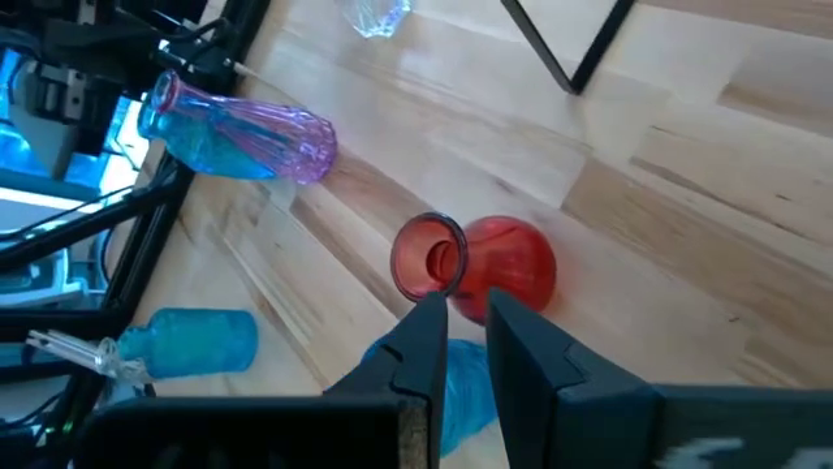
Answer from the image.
Operator: With a tolerance of 40 millimetres, is the gripper pointed at the red vase located at (432, 242)?
Robot: yes
Operator: What forward advance puts the fingertips level with the red vase located at (432, 242)? I need it in millimeters.
Robot: Still 90 millimetres.
